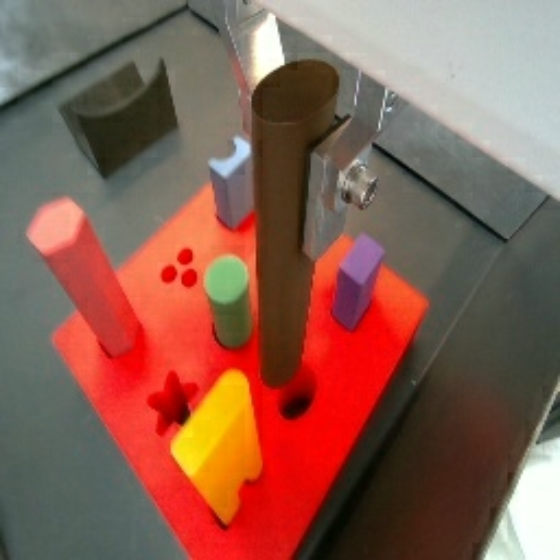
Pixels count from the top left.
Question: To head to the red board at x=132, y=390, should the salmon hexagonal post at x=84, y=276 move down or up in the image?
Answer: Down.

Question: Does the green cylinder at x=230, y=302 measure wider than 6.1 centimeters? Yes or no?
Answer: No.

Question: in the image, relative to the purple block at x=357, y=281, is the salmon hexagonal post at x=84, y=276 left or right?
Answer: Left.

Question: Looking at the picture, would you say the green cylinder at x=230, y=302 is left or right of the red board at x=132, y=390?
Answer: Right.

